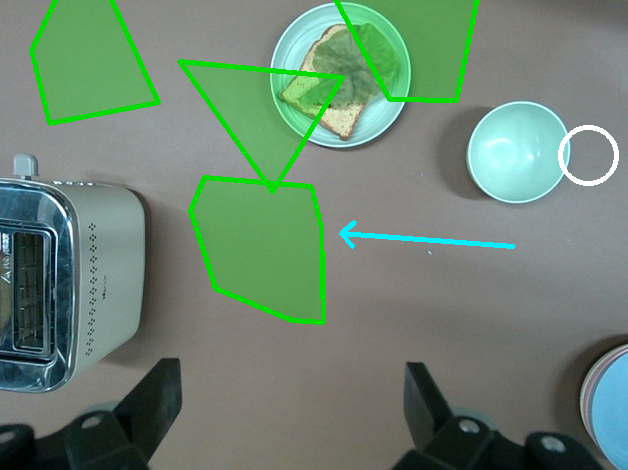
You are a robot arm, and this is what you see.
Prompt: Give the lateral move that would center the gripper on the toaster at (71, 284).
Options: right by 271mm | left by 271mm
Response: left by 271mm

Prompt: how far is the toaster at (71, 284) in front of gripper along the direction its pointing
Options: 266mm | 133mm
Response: 266mm

